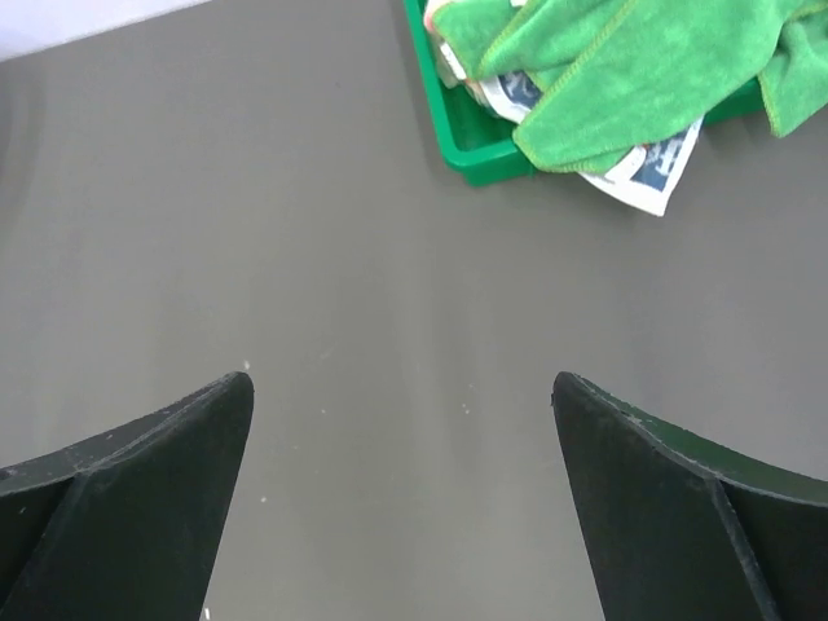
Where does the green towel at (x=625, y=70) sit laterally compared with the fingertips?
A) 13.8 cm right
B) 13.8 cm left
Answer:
A
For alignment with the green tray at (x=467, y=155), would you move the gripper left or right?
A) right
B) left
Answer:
A
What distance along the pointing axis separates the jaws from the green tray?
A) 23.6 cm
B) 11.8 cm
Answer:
A
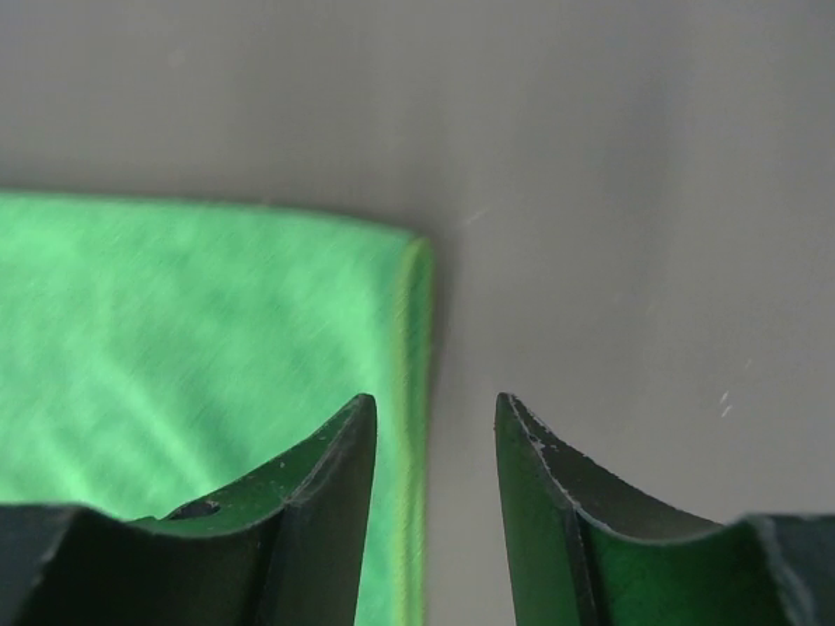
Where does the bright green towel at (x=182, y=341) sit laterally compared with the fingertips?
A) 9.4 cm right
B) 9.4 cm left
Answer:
B
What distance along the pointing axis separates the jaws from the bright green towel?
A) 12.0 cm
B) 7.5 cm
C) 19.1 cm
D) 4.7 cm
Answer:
D
